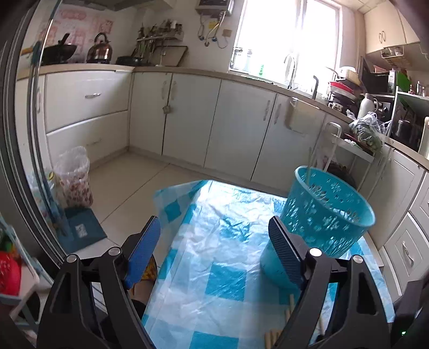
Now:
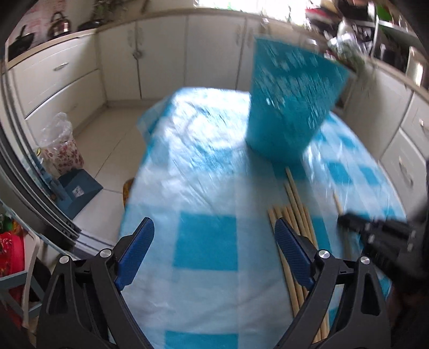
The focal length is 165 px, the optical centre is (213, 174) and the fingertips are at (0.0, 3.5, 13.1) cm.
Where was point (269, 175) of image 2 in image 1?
[274, 301]
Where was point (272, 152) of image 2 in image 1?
[281, 280]
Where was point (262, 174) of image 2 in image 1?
[268, 300]
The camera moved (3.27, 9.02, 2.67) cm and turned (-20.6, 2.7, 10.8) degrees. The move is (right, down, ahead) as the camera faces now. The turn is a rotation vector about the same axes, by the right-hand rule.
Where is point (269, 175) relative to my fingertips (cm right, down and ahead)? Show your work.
Match in image 1: (274, 301)
Lens distortion: too large to triangulate
Depth by eye: about 20.4 cm
Right of the camera: about 7.2 cm
Down from the camera: about 0.2 cm
From the fingertips = (right, down, depth) - fingertips = (7.2, 0.2, 20.4) - (0.0, 3.5, 13.1) = (7.2, -3.3, 7.3) cm
Between the fingers? no
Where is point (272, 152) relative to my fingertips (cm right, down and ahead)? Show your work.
Match in image 1: (281, 280)
Lens distortion: too large to triangulate
Depth by eye: about 21.7 cm
Right of the camera: about 8.2 cm
Down from the camera: about -3.0 cm
From the fingertips = (right, down, depth) - fingertips = (8.2, -3.0, 21.7) - (0.0, 3.5, 13.1) = (8.2, -6.5, 8.6) cm
Between the fingers? no
